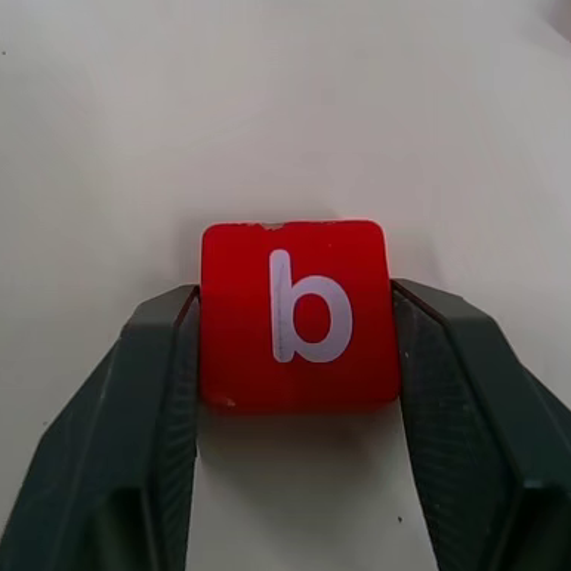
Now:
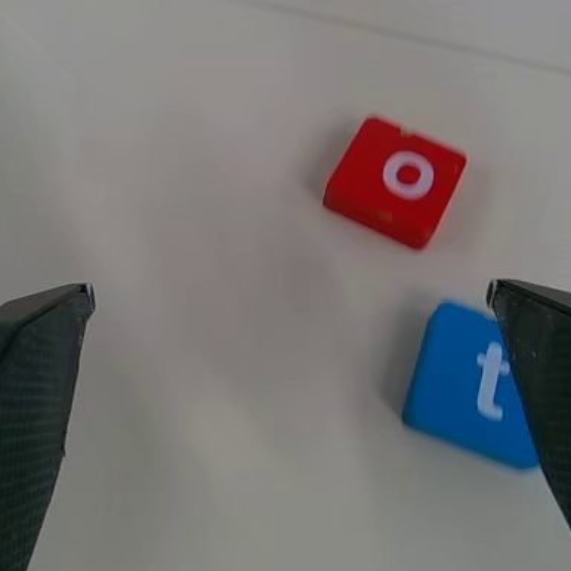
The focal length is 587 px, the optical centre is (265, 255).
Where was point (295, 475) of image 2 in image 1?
hidden
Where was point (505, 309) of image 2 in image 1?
on the gripper
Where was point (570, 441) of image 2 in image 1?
on the gripper
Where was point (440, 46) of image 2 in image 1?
out of view
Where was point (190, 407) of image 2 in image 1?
hidden
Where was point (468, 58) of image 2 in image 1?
out of view
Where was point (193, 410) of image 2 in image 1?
hidden
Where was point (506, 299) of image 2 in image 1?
on the gripper
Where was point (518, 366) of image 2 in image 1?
on the gripper
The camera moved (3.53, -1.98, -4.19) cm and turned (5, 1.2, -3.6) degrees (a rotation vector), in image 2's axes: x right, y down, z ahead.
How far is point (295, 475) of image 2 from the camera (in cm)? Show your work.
Match in image 1: hidden, so can't triangulate
Estimated depth ≈ 14.4 cm
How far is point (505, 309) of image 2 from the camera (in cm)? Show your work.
Match in image 1: it moves with the camera, so can't triangulate
Estimated depth ≈ 10.0 cm
